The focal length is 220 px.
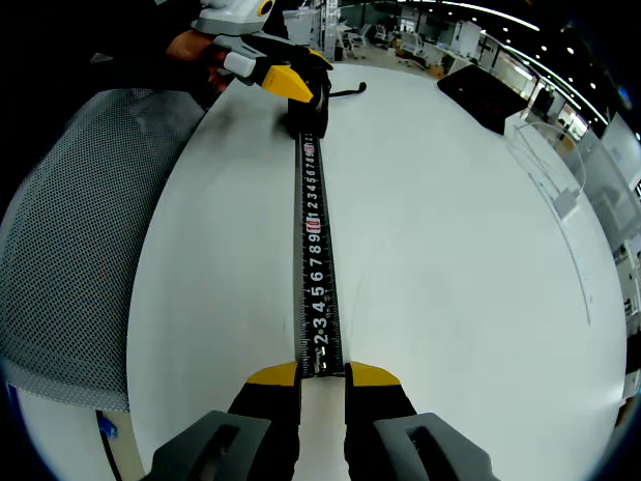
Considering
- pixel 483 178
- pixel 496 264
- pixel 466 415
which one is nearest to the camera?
pixel 466 415

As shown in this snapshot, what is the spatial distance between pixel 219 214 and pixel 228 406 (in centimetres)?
15.5

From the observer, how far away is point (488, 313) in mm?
135

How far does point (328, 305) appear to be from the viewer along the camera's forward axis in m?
0.134

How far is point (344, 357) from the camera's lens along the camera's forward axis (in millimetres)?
124

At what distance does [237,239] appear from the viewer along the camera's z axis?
166 millimetres

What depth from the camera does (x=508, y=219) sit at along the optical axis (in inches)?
7.25

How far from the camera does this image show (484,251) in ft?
0.536

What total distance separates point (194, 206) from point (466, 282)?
25.2 cm

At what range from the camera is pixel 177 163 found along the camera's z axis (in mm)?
222

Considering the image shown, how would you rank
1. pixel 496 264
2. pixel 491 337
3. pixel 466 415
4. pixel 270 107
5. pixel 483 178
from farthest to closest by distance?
pixel 270 107, pixel 483 178, pixel 496 264, pixel 491 337, pixel 466 415

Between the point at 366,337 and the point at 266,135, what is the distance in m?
0.242

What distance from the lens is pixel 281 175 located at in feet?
0.665

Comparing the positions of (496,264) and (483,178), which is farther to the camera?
(483,178)

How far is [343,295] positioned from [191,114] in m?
0.385

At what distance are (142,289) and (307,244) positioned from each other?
15.1 centimetres

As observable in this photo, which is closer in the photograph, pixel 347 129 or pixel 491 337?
pixel 491 337

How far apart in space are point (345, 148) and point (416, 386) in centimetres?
23.1

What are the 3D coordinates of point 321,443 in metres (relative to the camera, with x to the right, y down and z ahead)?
(0.000, 0.126, 0.094)

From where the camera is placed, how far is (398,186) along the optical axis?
0.197m

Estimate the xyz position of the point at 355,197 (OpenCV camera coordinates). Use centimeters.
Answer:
(3.1, -3.8, 18.8)

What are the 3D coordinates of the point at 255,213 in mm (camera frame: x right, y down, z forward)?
(-55, -24, 180)

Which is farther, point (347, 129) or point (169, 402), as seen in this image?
point (347, 129)
